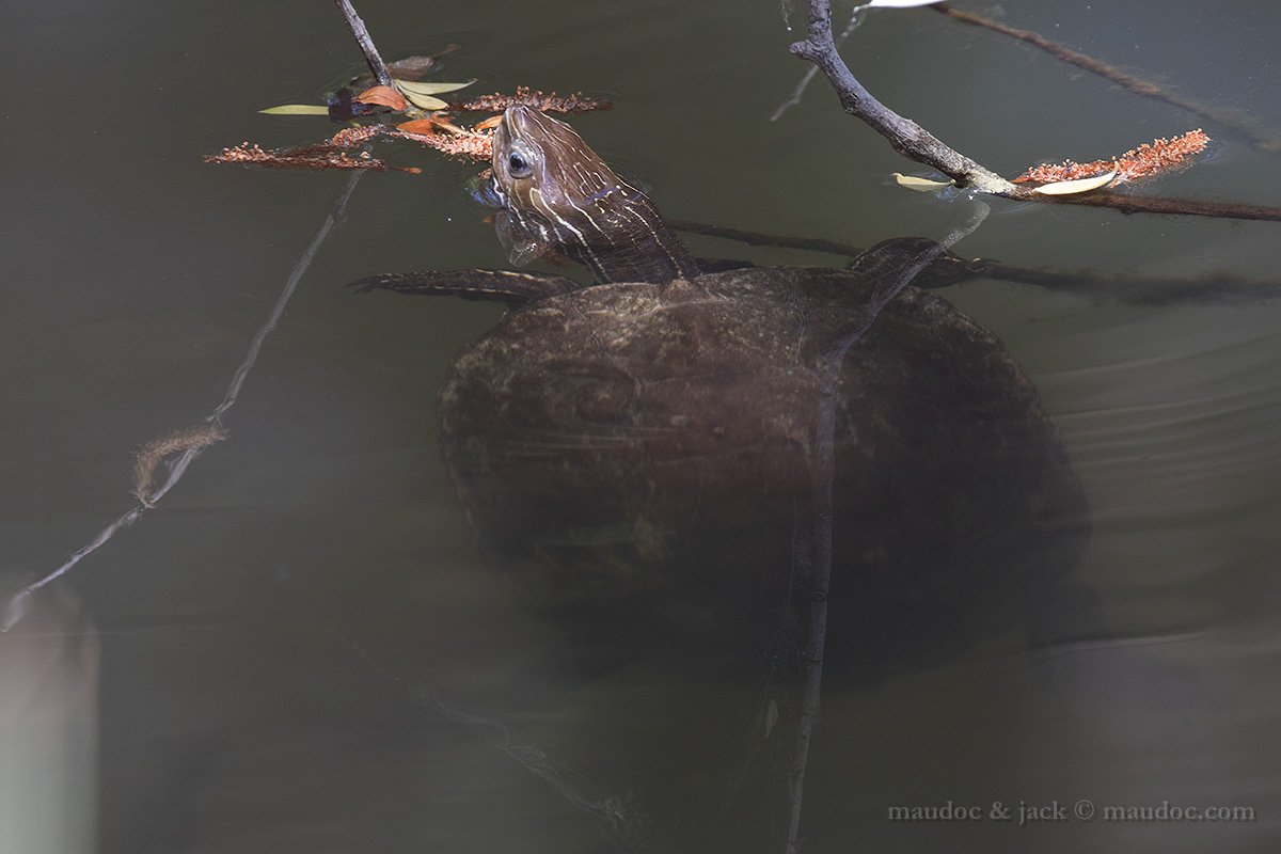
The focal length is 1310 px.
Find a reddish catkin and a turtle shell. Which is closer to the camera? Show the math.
Reddish catkin: pixel (1127, 161), depth ≈ 34.0 cm
Turtle shell: pixel (726, 468), depth ≈ 25.6 cm
Comparison: 25.6 < 34.0
Answer: turtle shell
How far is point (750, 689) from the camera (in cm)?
23.8
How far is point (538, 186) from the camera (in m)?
0.34
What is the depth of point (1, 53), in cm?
42.0
